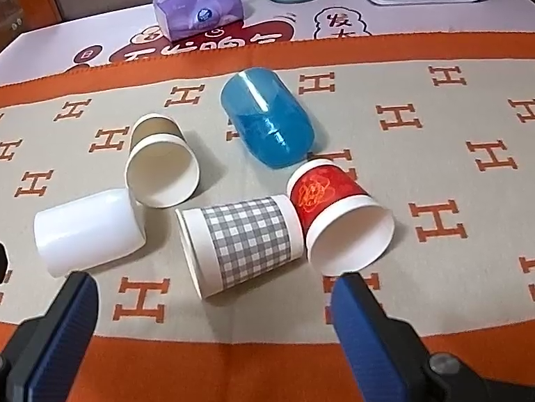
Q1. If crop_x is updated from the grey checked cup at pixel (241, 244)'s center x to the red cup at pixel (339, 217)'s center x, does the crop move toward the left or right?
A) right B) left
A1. A) right

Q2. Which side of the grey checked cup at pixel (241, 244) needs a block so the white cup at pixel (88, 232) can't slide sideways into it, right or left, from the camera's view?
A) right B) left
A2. B) left

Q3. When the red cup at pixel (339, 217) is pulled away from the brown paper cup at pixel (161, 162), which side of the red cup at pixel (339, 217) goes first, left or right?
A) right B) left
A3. A) right

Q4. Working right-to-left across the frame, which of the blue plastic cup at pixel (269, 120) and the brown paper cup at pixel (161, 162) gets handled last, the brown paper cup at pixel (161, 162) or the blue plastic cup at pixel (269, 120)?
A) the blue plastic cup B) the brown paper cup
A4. B) the brown paper cup

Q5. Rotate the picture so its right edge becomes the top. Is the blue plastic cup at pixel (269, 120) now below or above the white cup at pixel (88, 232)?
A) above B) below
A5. A) above

